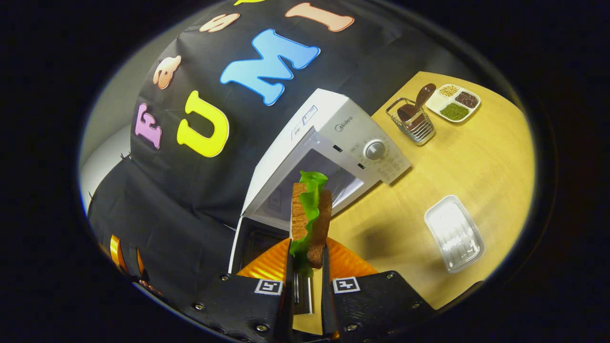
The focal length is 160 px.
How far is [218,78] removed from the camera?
16.73 inches

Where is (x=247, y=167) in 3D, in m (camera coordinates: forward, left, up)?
(0.691, 0.281, 0.038)

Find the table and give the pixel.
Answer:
(476,157)

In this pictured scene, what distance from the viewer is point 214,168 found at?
65.9cm

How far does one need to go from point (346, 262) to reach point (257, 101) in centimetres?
62.9

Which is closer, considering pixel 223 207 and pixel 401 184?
pixel 401 184

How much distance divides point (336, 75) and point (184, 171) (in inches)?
35.66

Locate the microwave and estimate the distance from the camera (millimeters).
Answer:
(329,157), 305 millimeters

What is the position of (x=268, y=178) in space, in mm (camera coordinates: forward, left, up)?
(317, 79, -10)

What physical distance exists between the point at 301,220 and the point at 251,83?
1.988 feet

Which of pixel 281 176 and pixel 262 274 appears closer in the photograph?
pixel 262 274

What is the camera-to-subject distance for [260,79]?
0.46 metres

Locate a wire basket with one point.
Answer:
[412,124]

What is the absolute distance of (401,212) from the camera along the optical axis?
0.927 ft

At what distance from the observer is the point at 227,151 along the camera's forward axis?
629mm

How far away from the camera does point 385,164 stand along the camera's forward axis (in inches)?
11.31

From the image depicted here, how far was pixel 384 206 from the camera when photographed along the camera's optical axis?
0.33m

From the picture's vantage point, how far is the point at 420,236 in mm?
216

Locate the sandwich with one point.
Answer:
[310, 219]

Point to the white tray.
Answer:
(453,233)

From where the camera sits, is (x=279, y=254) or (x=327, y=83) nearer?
(x=279, y=254)

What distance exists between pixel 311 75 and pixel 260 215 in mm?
588
